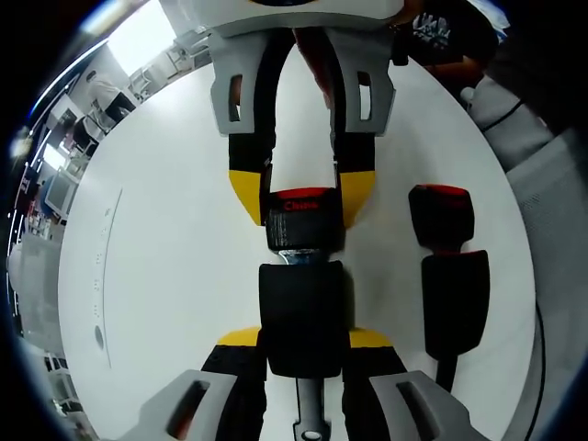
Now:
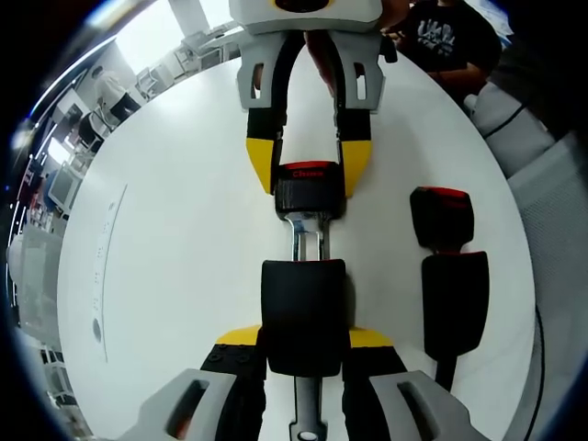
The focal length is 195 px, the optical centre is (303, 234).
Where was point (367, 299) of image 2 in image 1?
[367, 299]
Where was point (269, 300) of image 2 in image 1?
[268, 304]
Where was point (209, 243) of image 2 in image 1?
[207, 246]
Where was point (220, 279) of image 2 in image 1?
[220, 282]
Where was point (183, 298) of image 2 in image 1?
[183, 301]
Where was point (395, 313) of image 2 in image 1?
[395, 313]
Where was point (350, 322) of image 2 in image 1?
[350, 324]
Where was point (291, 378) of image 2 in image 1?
[293, 379]
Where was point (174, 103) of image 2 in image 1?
[169, 103]
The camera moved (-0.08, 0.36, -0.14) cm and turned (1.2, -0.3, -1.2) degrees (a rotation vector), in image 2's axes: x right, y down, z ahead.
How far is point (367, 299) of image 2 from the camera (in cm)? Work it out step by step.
Match in image 1: (367, 299)
Lens distortion: small
Without the rotation = (367, 299) rotated by (-1.2, 0.3, 1.2) degrees = (367, 305)
Parallax in y = 305 - 299 = 6 px, too small to triangulate
Estimated depth ~ 13.0 cm
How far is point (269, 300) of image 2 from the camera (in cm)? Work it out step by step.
Match in image 1: (268, 304)
Lens distortion: small
Without the rotation = (268, 304) rotated by (-1.2, 0.3, 1.2) degrees = (267, 308)
Parallax in y = 308 - 300 = 8 px, too small to triangulate
Estimated depth ~ 10.6 cm
